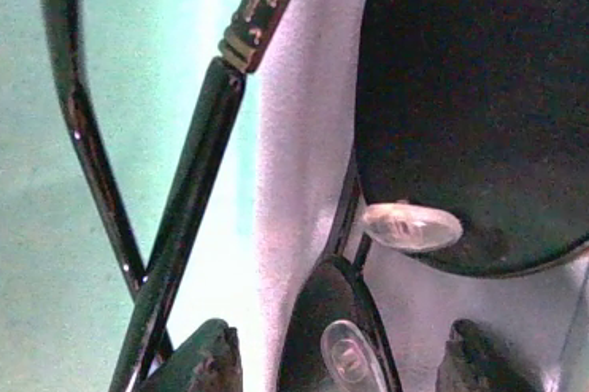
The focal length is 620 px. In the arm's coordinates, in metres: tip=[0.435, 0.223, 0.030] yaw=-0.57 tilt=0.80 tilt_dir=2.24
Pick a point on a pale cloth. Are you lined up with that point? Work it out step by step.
Pale cloth: at (301, 118)
Where the gripper would land if it went straight down: (370, 324)
Offset right in the image ≈ -0.015 m
Offset up in the image ≈ 0.032 m
Image right, in the arm's axes = (cos(yaw), sin(yaw)) = (cos(-0.57), sin(-0.57)) = (0.842, -0.540)
Image up, in the arm's axes = (-sin(yaw), cos(yaw)) = (0.540, 0.842)
Move = offset right × image right + offset up × image up = -0.015 × (0.842, -0.540) + 0.032 × (0.540, 0.842) = (0.005, 0.035) m
Goal = tip + move = (0.435, 0.223) + (0.005, 0.035) = (0.440, 0.258) m
Length of the move = √(0.005² + 0.035²) = 0.035 m
Lined up (within 0.02 m)? 0.035 ≥ 0.02, so no
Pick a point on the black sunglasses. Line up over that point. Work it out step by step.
Black sunglasses: at (556, 7)
Where the gripper would land if it went straight down: (370, 324)
Offset right in the image ≈ 0.027 m
Offset up in the image ≈ 0.051 m
Image right, in the arm's axes = (cos(yaw), sin(yaw)) = (cos(-0.57), sin(-0.57)) = (0.842, -0.540)
Image up, in the arm's axes = (-sin(yaw), cos(yaw)) = (0.540, 0.842)
Move = offset right × image right + offset up × image up = 0.027 × (0.842, -0.540) + 0.051 × (0.540, 0.842) = (0.050, 0.028) m
Goal = tip + move = (0.435, 0.223) + (0.050, 0.028) = (0.485, 0.251) m
Length of the move = √(0.050² + 0.028²) = 0.057 m
Lined up before the move (within 0.02 m)? 0.057 ≥ 0.02, so no
